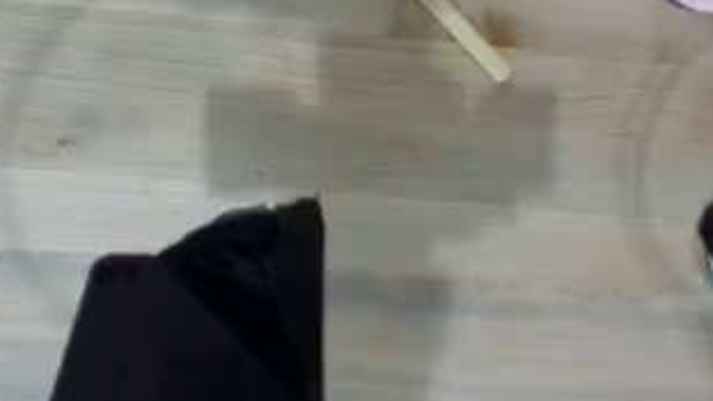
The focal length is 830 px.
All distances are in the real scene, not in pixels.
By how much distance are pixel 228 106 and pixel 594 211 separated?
0.223 meters

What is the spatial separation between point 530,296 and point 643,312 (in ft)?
0.229

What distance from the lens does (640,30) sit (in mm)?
480

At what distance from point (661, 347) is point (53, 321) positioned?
36.0 cm

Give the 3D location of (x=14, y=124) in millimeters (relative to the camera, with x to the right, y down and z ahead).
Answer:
(-189, -42, 453)

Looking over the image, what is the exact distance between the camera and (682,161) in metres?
0.497

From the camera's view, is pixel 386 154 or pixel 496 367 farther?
pixel 496 367

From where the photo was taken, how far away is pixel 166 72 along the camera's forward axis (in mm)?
457

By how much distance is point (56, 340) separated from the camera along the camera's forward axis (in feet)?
1.569

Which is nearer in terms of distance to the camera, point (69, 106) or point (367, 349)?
point (69, 106)

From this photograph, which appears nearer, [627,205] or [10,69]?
[10,69]

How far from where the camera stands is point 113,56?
452 mm

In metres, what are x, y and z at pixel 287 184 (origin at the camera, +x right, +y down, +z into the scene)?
(-0.039, -0.009, 0.475)

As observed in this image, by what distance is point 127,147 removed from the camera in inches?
18.19

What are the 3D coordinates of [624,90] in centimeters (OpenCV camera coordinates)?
(15.5, -6.4, 48.6)

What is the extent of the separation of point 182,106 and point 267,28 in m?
0.064

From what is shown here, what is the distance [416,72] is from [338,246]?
0.359ft

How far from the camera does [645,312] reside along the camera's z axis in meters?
0.512

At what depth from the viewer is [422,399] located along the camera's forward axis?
508 mm

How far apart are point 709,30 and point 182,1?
301 mm

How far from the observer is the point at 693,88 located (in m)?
0.490
